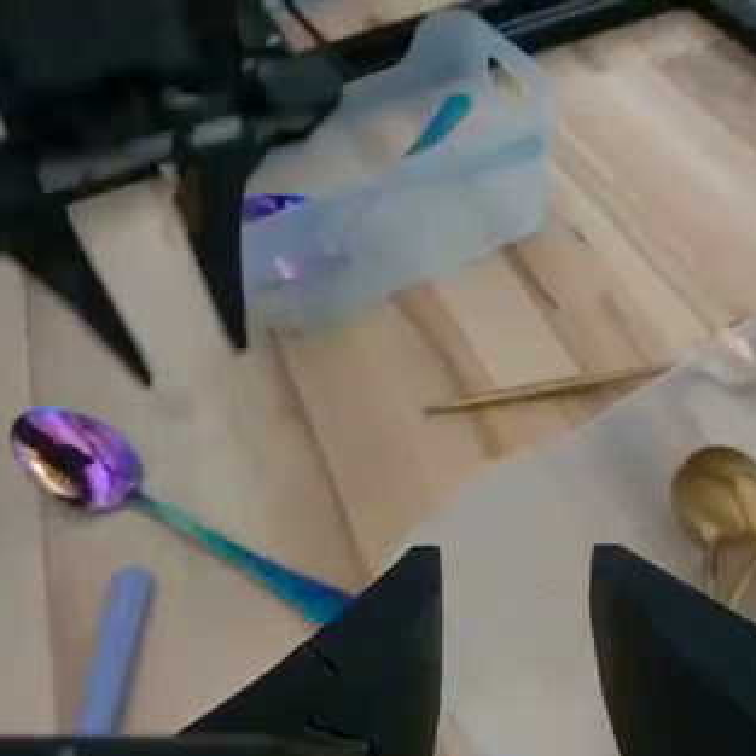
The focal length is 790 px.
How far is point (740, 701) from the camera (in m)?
0.066
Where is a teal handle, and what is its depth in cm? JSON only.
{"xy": [310, 595], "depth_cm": 33.5}
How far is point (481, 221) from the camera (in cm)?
43.4
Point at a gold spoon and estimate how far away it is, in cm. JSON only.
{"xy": [708, 508], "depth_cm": 32.1}
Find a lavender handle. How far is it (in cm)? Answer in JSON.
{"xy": [124, 614], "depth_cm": 33.4}
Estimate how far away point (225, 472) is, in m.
0.382
